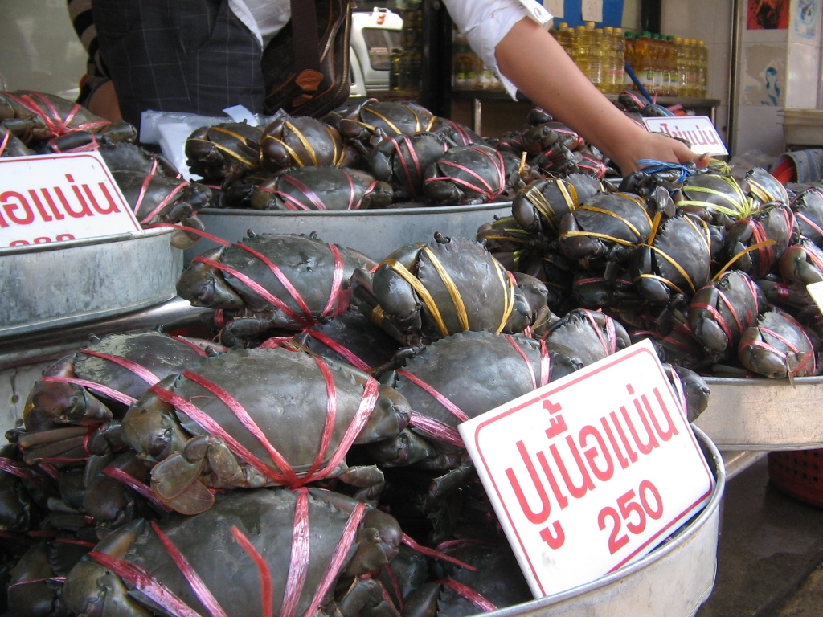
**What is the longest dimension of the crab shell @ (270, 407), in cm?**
Approx. 14.4 cm

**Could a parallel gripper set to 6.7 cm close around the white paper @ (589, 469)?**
No

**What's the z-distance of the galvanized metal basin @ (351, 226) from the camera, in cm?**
Approx. 98.8 cm

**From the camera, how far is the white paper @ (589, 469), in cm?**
Approx. 64.6 cm

